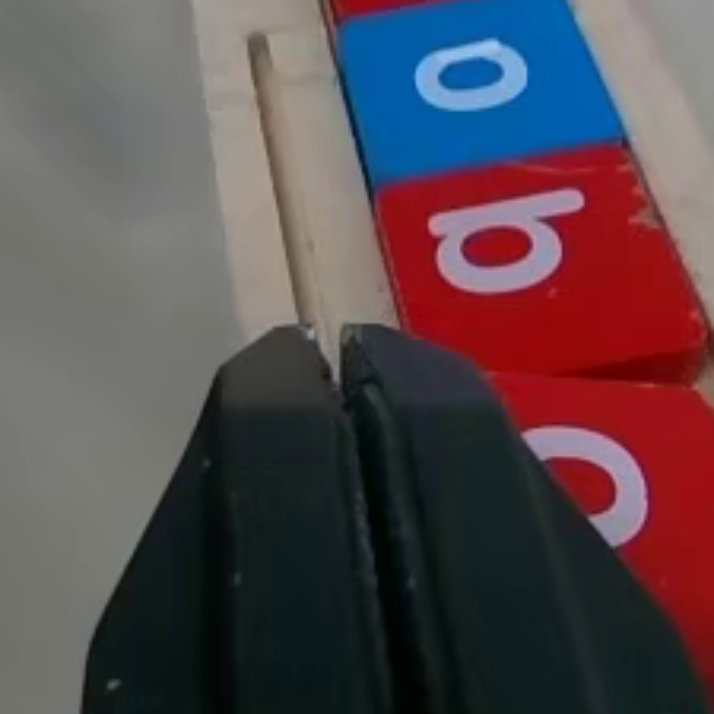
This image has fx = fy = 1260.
What's the actual width across the red block near (x=534, y=268) in centimetres? Use a full sentence.

The real-world width of the red block near (x=534, y=268) is close to 3.1 cm.

How far off is the red block near (x=534, y=268) from whoever took this picture in centimetres? Use a full sentence.

The red block near (x=534, y=268) appears at a camera distance of 14.0 cm.

